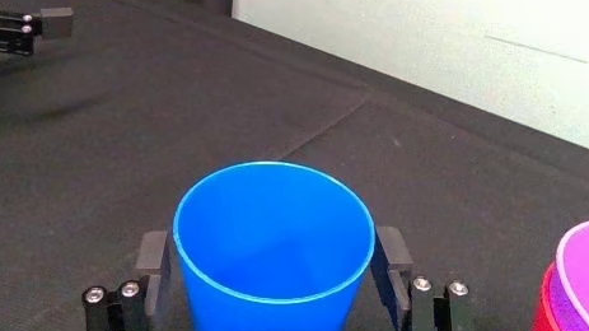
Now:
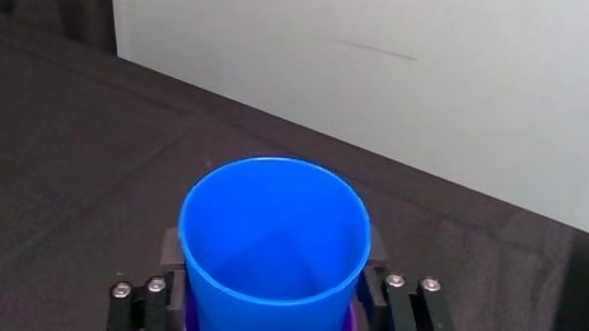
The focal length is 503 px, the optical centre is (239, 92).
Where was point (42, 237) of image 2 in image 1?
hidden
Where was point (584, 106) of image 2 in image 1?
out of view
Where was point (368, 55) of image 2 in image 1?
[527, 54]
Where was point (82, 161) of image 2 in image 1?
[249, 126]
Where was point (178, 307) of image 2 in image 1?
on the gripper
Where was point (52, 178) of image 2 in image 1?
[220, 141]
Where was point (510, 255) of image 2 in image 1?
out of view
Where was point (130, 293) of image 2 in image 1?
on the gripper
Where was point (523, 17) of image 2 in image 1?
out of view
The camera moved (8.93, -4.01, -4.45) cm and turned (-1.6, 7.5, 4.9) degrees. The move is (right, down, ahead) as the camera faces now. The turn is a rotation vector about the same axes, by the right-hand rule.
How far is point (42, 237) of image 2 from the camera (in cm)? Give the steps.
In image 1: hidden, so can't triangulate
Depth ~ 33.5 cm
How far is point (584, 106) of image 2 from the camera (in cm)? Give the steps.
In image 1: out of view, so can't triangulate
Depth ~ 57.6 cm
